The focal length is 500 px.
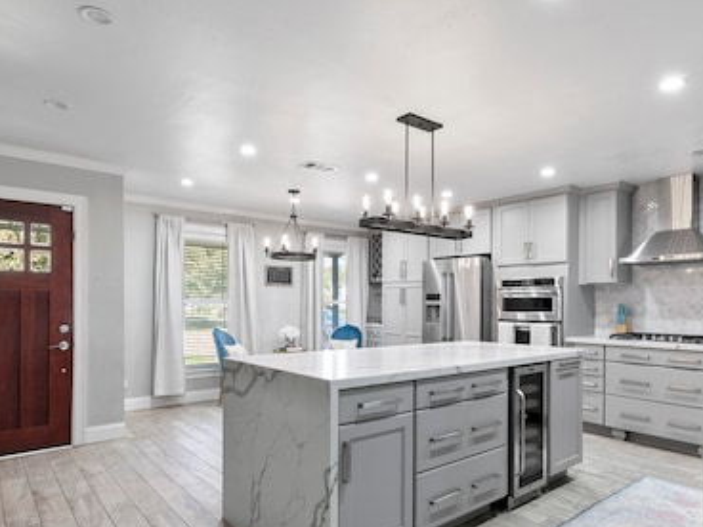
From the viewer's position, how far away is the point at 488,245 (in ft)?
19.1

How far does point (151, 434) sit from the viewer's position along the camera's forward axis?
15.6 feet

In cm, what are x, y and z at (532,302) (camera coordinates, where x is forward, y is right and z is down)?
(525, 195, 43)

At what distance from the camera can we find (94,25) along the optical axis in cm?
242

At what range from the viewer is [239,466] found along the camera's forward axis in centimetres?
271

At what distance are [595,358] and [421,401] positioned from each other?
3.05 meters

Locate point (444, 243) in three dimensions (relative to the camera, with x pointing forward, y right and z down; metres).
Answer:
(6.32, 1.19, -0.24)

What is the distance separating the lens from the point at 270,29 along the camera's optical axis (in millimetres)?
2393

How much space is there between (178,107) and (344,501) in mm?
2594

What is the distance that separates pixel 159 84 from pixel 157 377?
3.92 meters

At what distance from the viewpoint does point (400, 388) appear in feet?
7.59

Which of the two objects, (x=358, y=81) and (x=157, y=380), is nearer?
(x=358, y=81)

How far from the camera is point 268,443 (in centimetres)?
246

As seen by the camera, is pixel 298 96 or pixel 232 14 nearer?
pixel 232 14

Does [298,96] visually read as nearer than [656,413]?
Yes

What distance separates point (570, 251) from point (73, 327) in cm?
474

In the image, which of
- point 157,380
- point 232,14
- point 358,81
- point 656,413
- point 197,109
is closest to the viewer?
point 232,14

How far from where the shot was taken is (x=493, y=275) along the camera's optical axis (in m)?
5.71

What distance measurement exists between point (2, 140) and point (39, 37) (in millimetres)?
2002

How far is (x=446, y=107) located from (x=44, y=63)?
2.23 metres

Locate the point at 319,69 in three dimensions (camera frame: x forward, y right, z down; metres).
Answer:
(2.76, -0.15, -1.02)

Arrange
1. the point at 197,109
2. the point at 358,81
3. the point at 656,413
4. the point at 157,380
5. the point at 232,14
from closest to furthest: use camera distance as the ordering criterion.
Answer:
the point at 232,14 → the point at 358,81 → the point at 197,109 → the point at 656,413 → the point at 157,380

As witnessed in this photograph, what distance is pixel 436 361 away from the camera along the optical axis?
2.69 metres
